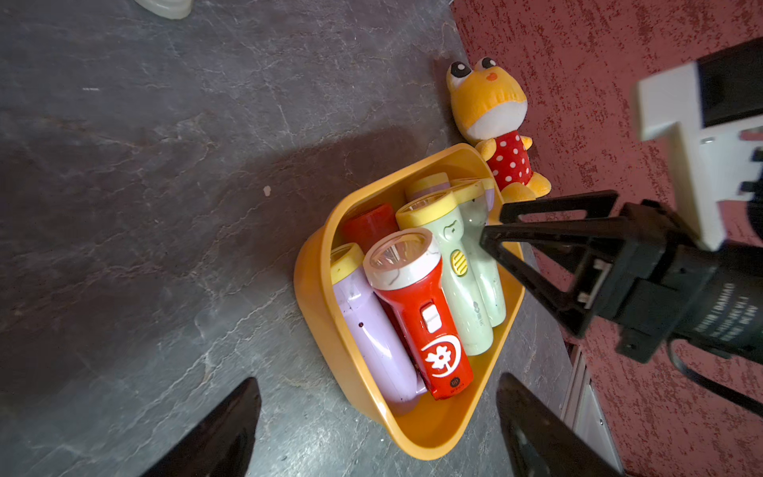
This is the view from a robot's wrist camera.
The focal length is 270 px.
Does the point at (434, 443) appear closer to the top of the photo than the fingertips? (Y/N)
N.
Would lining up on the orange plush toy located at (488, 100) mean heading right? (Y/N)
Y
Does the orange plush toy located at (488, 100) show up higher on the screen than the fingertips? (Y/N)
Y.
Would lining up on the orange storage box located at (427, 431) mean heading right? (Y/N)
Y
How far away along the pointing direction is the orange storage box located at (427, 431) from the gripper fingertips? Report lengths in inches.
That'd be 1.7 in.
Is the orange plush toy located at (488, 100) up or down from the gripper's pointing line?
It's up in the gripper's frame.
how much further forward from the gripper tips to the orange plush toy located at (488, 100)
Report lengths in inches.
About 12.6 in, forward only.
